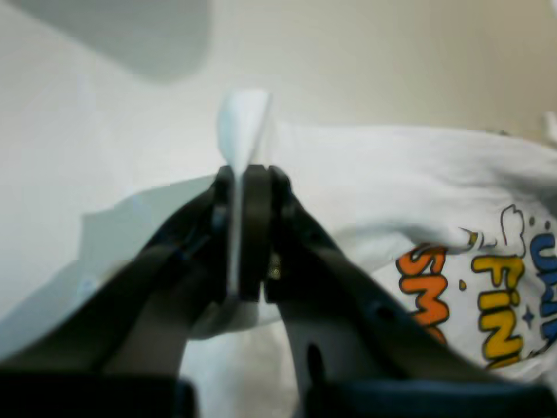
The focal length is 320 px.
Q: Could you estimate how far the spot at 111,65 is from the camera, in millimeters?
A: 200
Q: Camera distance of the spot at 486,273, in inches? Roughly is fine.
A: 12
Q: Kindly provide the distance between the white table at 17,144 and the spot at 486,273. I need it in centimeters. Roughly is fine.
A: 38
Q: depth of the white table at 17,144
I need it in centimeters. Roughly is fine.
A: 17
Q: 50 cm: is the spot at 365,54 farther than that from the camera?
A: No.
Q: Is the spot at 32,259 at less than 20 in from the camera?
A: Yes.
